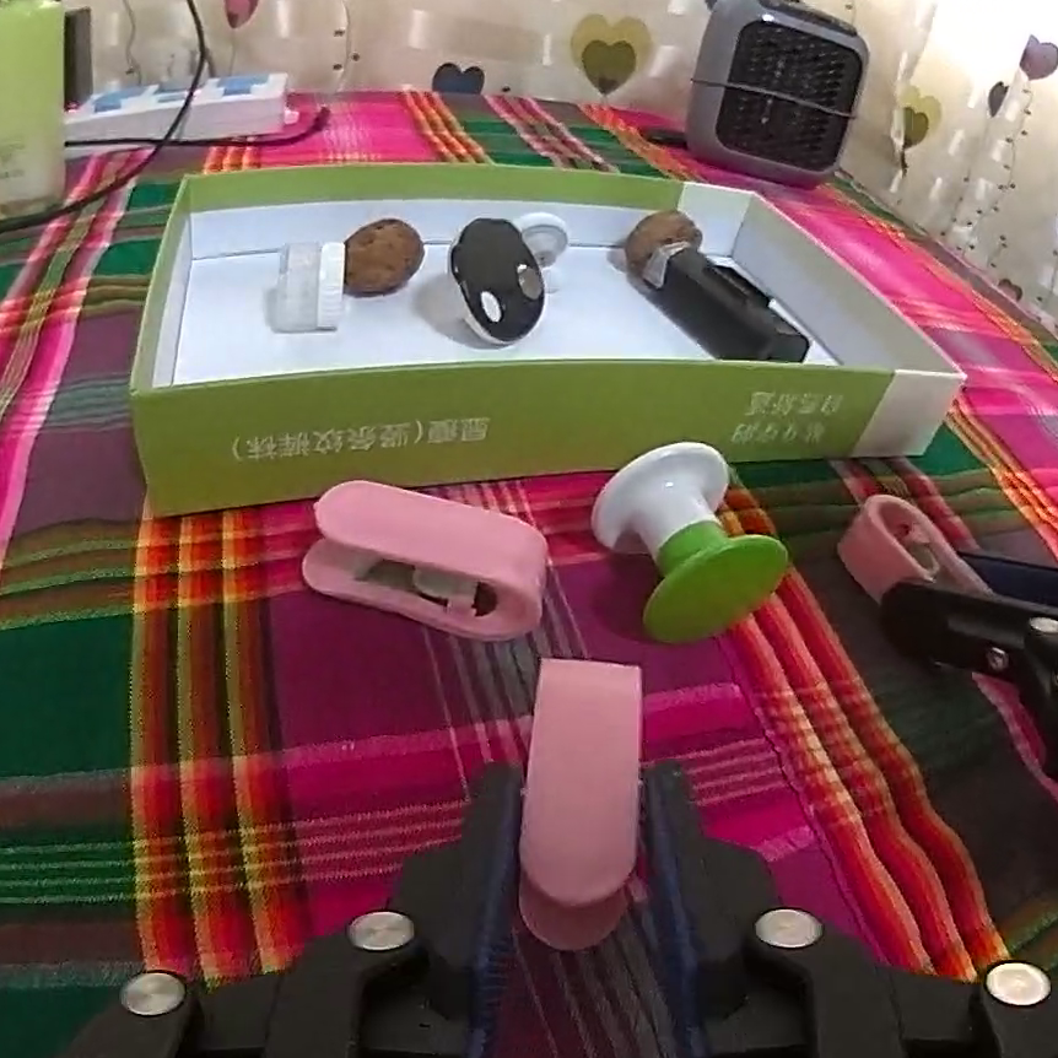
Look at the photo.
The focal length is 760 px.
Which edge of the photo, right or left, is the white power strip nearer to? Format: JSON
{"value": "left"}
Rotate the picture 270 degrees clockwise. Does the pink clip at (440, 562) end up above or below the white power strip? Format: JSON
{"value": "above"}
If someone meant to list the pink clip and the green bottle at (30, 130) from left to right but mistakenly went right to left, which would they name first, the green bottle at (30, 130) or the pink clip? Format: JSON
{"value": "the pink clip"}
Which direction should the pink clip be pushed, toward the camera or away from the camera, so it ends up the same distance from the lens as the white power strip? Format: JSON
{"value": "away from the camera"}
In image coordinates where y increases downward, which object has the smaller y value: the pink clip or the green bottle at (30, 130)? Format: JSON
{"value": "the green bottle"}
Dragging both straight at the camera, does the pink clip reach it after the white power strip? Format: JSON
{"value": "no"}
